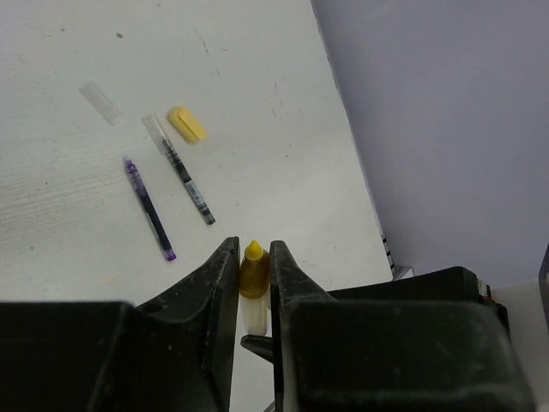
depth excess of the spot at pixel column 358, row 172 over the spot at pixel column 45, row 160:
34.0 cm
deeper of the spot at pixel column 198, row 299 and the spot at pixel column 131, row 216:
the spot at pixel column 131, row 216
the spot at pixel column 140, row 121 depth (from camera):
36.7 cm
